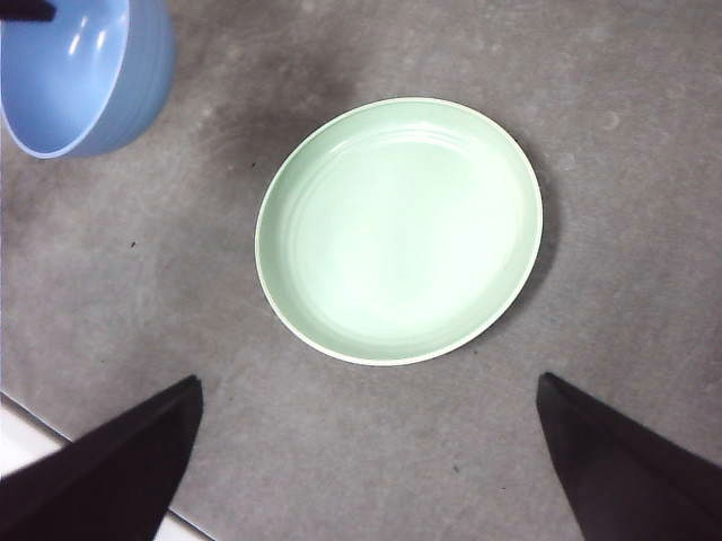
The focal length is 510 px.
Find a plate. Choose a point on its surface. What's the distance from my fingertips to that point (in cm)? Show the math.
Where the fingertips would meet: at (374, 390), depth ≈ 12.3 cm
Plate: at (399, 225), depth ≈ 36.9 cm
Forward = object depth - fingertip depth = 36.9 - 12.3 = 24.6 cm
Right of the fingertips ≈ 2.1 cm
Down from the fingertips ≈ -6.1 cm
Total distance = √(forward² + right² + down²) = √(24.6² + 2.1² + (-6.1)²) = 25.4 cm
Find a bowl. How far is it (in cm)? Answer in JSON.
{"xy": [86, 76], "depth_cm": 33.9}
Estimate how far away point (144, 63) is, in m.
0.27
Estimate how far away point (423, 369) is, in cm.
33.4
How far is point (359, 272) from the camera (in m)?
0.36
